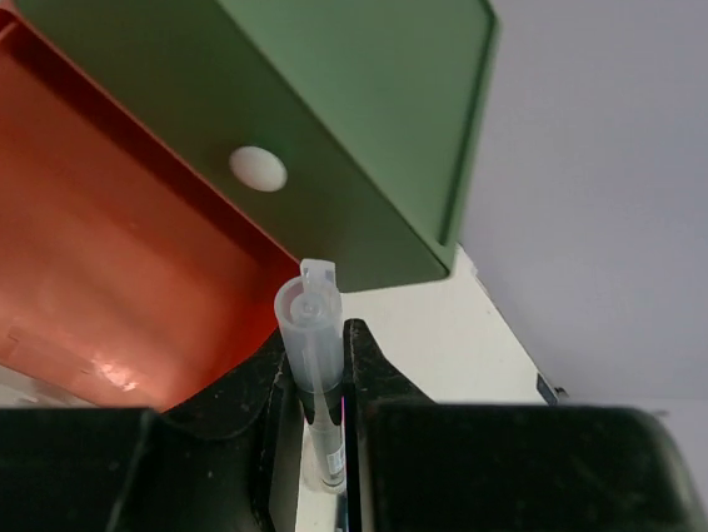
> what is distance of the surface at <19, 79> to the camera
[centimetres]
22.4
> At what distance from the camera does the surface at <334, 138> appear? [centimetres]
17.6
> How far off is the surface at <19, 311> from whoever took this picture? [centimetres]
21.4
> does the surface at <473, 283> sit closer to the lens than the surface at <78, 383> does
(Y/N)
N
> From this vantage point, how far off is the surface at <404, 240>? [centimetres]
21.1
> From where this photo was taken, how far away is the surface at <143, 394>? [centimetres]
25.1
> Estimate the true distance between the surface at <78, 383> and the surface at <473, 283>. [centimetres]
59.3
